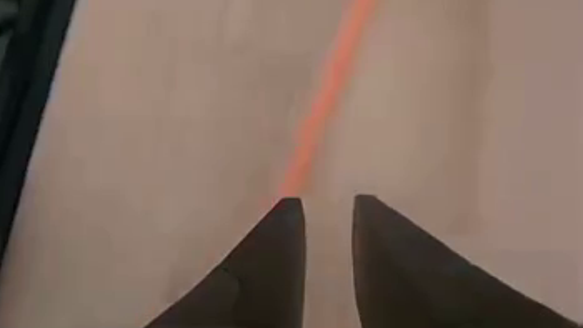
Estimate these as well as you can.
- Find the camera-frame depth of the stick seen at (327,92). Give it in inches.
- 7.3 inches
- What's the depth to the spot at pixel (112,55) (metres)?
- 0.190 metres
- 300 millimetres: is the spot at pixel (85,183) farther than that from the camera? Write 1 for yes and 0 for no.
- 0
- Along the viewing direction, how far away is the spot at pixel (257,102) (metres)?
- 0.185 metres
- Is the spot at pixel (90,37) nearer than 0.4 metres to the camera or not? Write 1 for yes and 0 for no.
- 1
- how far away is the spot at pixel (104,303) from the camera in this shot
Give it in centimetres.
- 17.3 centimetres
